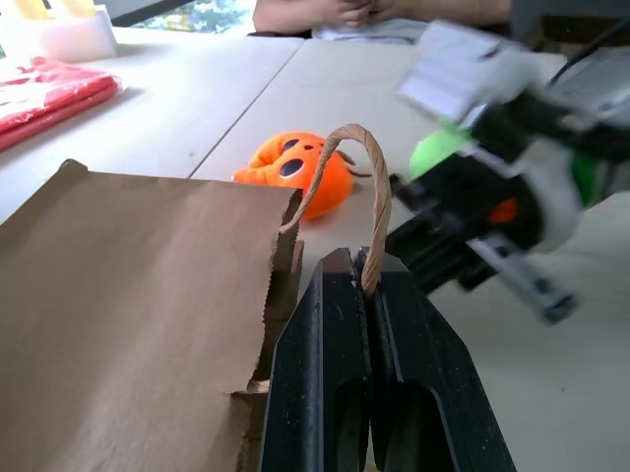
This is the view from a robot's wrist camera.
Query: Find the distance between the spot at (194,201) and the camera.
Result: Estimated at 21.3 centimeters.
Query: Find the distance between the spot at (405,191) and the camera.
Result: Estimated at 17.6 centimeters.
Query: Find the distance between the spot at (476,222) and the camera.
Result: Estimated at 15.9 centimeters.
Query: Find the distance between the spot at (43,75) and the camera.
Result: Estimated at 48.2 centimeters.
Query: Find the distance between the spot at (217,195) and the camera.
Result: Estimated at 21.3 centimeters.
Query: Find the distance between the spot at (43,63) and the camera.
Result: Estimated at 51.8 centimeters.
